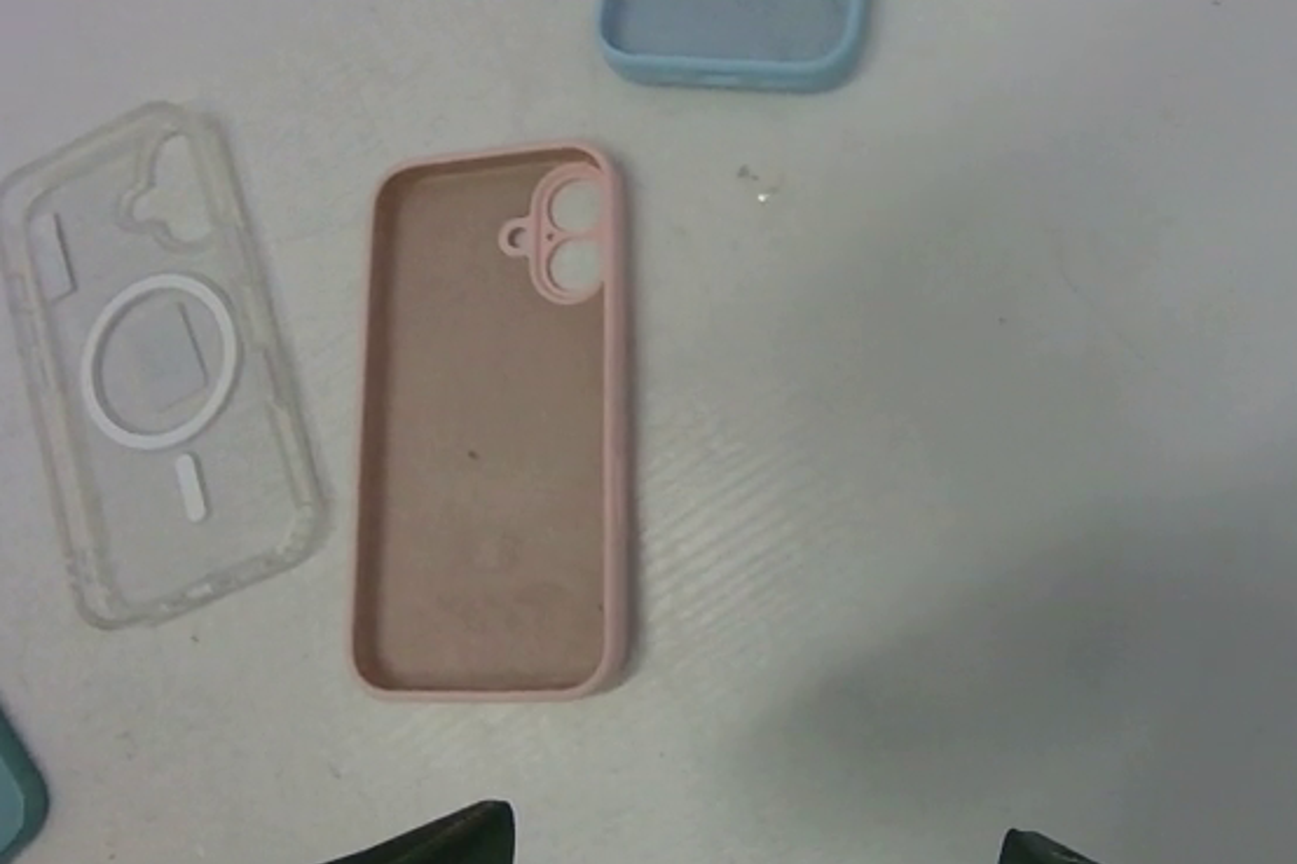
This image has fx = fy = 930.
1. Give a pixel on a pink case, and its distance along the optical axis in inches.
<490, 448>, 9.5 inches
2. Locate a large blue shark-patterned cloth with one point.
I can't answer that: there isn't a large blue shark-patterned cloth in the photo.
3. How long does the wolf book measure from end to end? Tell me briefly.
I can't tell, because I don't see any wolf book.
